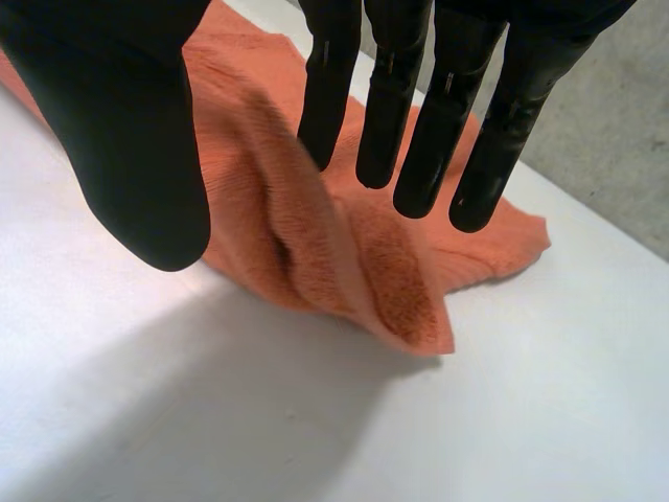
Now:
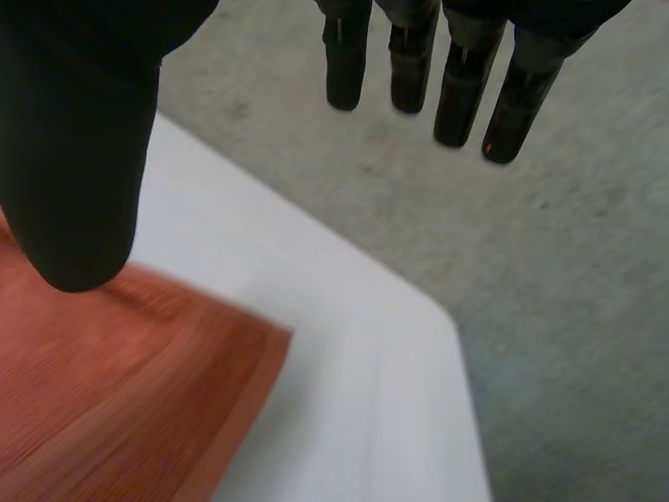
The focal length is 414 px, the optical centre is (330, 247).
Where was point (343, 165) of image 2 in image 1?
[625, 140]
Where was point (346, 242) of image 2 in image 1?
[615, 228]
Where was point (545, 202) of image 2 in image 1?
out of view
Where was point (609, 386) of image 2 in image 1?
out of view
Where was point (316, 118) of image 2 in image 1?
[597, 87]
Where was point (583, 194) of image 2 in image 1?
out of view
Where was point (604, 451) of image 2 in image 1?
out of view
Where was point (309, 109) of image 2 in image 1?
[591, 76]
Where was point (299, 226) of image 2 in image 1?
[566, 206]
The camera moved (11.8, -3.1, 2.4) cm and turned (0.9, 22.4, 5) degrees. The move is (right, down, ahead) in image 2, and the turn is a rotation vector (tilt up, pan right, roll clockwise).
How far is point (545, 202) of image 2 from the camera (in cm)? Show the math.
Same point in image 1: out of view, so can't triangulate
Estimated depth ≈ 56.8 cm
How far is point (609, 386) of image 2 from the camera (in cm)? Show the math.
Same point in image 1: out of view, so can't triangulate
Estimated depth ≈ 65.9 cm
